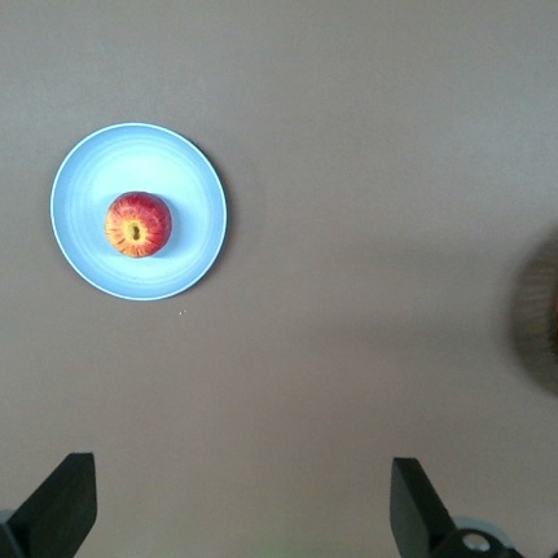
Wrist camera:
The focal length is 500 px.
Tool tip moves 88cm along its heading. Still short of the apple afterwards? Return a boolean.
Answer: false
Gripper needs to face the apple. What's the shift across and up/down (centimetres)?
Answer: left 13.5cm, then up 11.1cm
